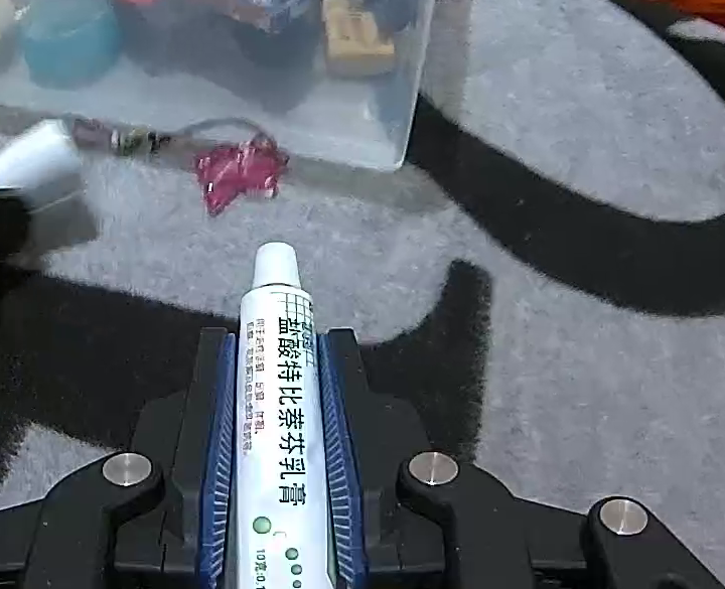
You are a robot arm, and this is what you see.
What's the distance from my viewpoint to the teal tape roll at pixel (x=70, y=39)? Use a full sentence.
The teal tape roll at pixel (x=70, y=39) lies at roughly 161 mm from the camera.
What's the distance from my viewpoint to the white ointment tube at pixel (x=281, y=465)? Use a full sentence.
The white ointment tube at pixel (x=281, y=465) lies at roughly 96 mm from the camera.
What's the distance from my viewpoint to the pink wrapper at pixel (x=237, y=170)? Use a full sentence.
The pink wrapper at pixel (x=237, y=170) lies at roughly 174 mm from the camera.
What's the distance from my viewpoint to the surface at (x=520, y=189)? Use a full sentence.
The surface at (x=520, y=189) lies at roughly 183 mm from the camera.
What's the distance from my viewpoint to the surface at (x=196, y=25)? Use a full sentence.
The surface at (x=196, y=25) lies at roughly 151 mm from the camera.
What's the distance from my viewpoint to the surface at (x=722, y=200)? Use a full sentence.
The surface at (x=722, y=200) lies at roughly 186 mm from the camera.
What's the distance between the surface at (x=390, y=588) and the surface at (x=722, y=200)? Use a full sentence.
In the real scene, the surface at (x=390, y=588) and the surface at (x=722, y=200) are separated by 177 mm, point to point.
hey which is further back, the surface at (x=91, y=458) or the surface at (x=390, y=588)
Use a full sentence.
As for the surface at (x=91, y=458) and the surface at (x=390, y=588), the farther away is the surface at (x=91, y=458).
